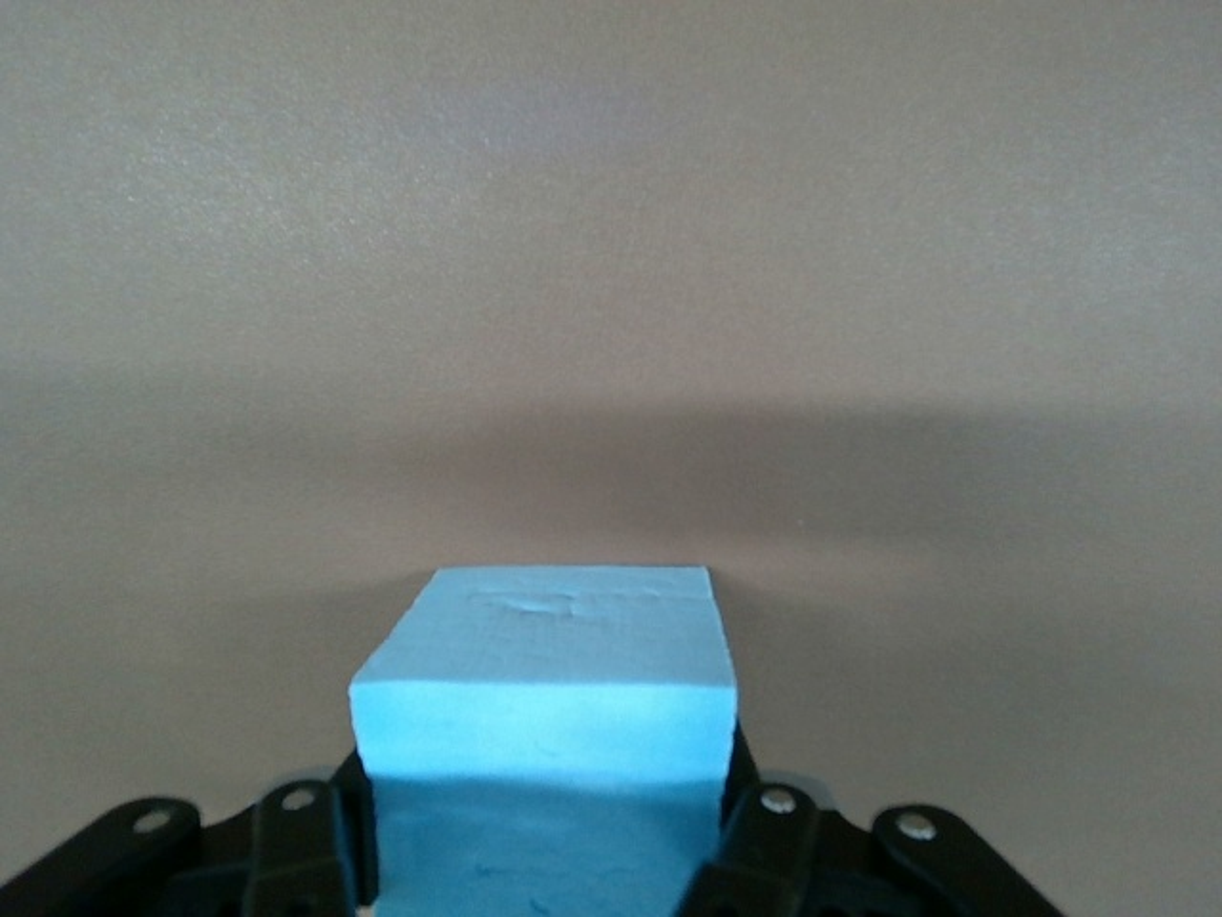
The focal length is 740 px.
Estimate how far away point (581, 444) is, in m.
0.17
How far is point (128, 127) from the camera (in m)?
0.15
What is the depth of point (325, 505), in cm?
16.7
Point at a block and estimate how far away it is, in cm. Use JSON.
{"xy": [545, 711], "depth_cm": 11.8}
